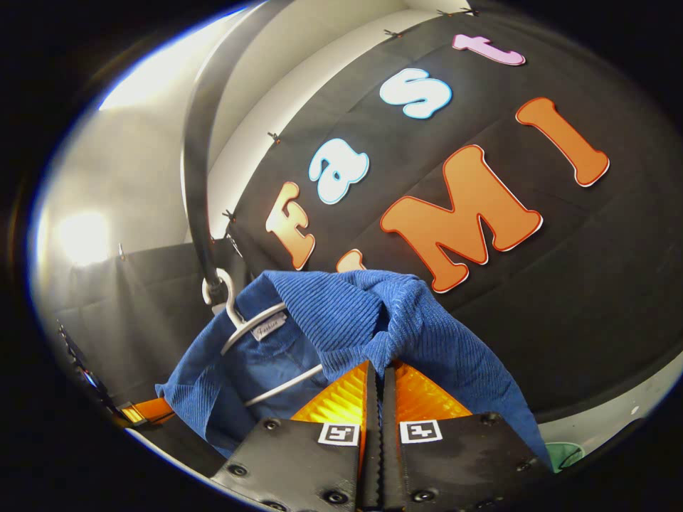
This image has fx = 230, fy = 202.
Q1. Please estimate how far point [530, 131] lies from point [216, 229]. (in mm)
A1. Approx. 1474 mm.

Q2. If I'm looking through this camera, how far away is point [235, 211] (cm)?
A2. Approx. 102.7 cm.

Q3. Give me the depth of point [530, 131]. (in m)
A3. Approx. 0.351 m.

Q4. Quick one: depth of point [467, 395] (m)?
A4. Approx. 0.115 m.

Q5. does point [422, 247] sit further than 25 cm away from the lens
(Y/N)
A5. Y.

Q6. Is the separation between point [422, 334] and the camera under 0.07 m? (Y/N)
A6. N.

